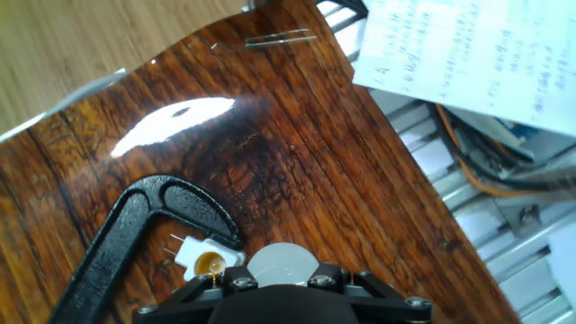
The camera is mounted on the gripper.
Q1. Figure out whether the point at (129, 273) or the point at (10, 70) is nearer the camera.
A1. The point at (129, 273)

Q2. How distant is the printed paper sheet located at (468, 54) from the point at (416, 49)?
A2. 0.048 m

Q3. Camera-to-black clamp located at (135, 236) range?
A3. 0.411 m

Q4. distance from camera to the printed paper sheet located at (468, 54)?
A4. 0.375 m

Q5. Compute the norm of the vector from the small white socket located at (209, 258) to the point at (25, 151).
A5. 0.231 m

